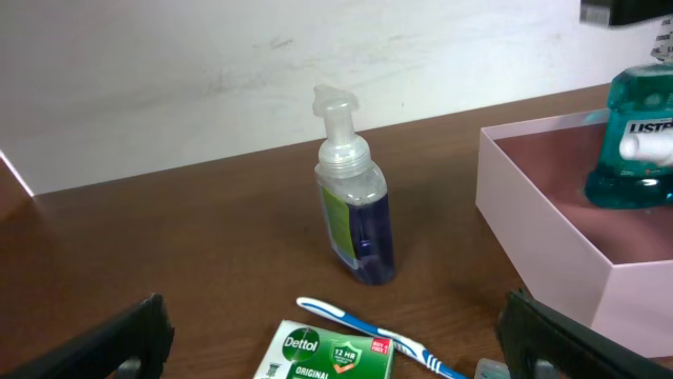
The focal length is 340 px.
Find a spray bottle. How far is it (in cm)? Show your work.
Location: (349, 175)
Opposite edges: (320, 191), (383, 177)
Size in pixels = √((383 − 320)² + (191 − 177)²) = 65 px
Physical size ≈ 5.1 cm
Depth = focal length × physical size ÷ size in pixels = 340 × 5.1 ÷ 65 = 26.7 cm
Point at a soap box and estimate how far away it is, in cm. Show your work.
Location: (311, 353)
Opposite edges: (268, 349), (393, 349)
Size in pixels = 393 − 268 = 125 px
Physical size ≈ 8.8 cm
Depth = focal length × physical size ÷ size in pixels = 340 × 8.8 ÷ 125 = 23.9 cm
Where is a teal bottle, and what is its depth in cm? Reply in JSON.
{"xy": [629, 184], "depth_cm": 32.3}
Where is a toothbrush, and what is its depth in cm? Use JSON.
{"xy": [313, 305], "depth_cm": 29.6}
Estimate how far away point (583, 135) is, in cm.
33.8
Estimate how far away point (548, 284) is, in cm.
25.2
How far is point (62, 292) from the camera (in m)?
0.390
